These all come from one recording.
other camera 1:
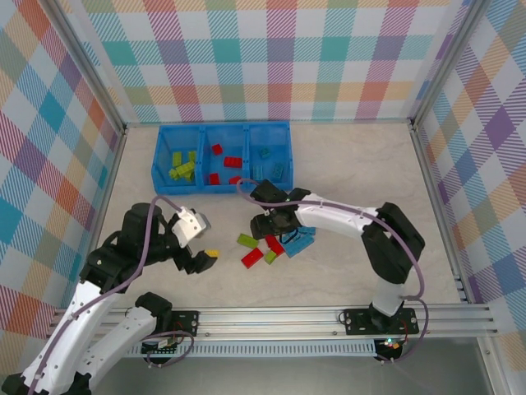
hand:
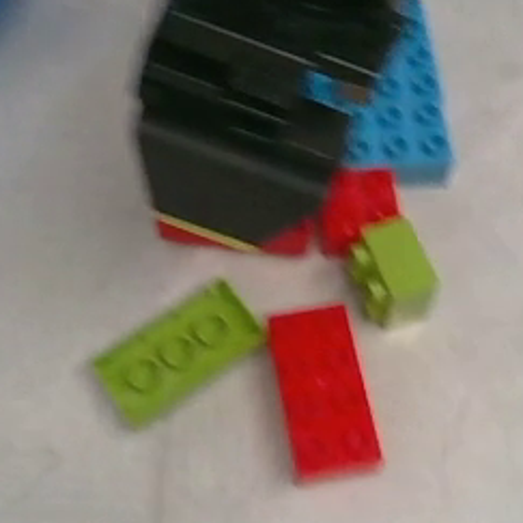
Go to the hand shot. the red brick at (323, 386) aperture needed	3.2 centimeters.
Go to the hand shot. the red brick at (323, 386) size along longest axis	6.4 centimeters.
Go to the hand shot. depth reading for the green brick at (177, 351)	33.4 centimeters.
